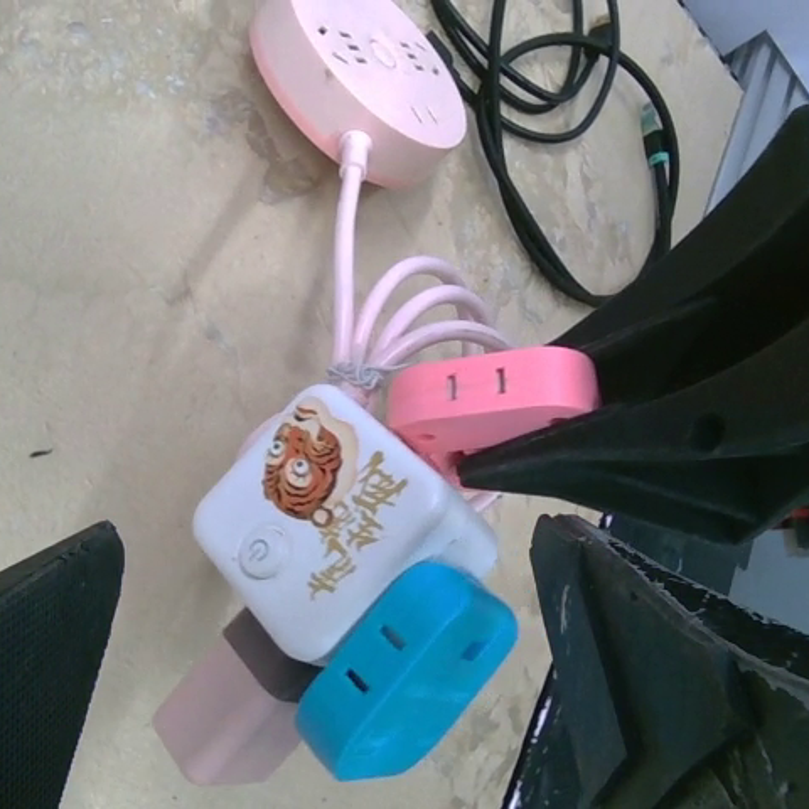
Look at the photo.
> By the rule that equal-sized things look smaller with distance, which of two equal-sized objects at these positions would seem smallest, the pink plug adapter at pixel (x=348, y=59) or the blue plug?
the pink plug adapter
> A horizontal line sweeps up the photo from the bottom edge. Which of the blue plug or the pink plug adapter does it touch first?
the blue plug
